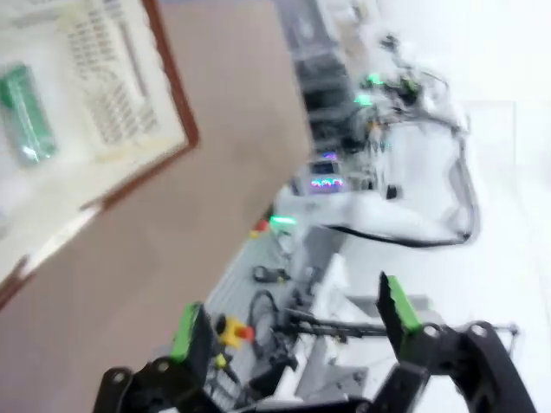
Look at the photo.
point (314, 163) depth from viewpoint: 3.35 meters
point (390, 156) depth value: 3.15 meters
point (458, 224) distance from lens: 0.85 meters
